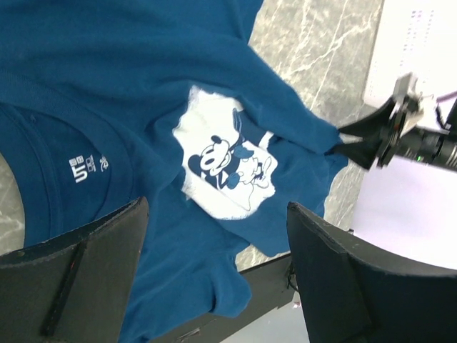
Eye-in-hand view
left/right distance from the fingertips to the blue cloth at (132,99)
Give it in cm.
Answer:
left: 8.2 cm
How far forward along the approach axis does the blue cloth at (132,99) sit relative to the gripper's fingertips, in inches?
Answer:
roughly 5.1 in
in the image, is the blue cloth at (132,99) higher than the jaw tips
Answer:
yes
